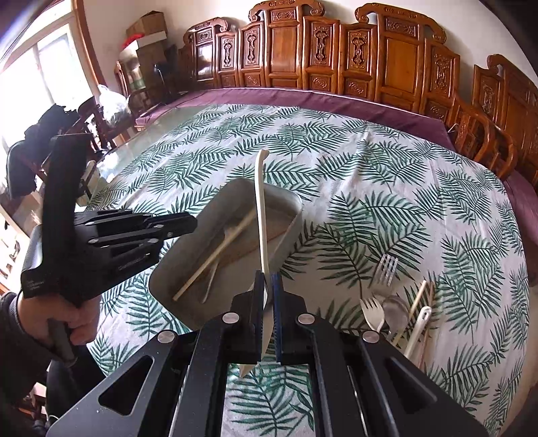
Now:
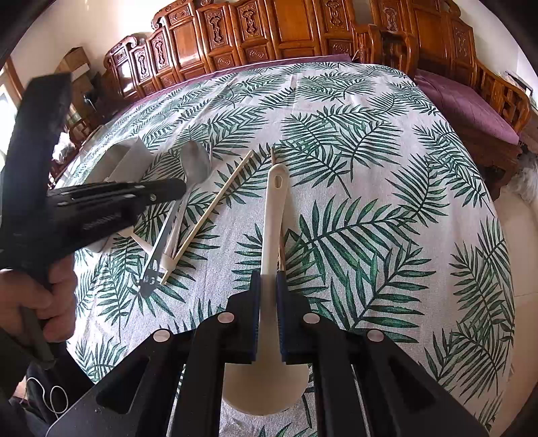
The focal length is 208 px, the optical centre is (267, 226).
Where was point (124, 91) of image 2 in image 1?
[200, 74]
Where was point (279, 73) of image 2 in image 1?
[415, 150]
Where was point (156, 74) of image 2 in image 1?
[241, 69]
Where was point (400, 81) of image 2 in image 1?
[503, 199]
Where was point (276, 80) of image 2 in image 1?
[417, 162]
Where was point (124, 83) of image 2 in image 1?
[202, 65]
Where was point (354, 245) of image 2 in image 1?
[465, 379]
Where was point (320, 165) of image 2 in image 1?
[464, 312]
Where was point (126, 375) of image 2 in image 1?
on the gripper
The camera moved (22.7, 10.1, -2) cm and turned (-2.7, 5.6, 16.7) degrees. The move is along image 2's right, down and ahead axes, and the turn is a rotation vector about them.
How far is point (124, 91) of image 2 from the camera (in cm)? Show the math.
In image 1: (200, 74)
Lens distortion: too large to triangulate
Estimated depth ≈ 121.7 cm
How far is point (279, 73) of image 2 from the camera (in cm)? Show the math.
In image 1: (415, 150)
Lens distortion: too large to triangulate
Estimated depth ≈ 43.7 cm
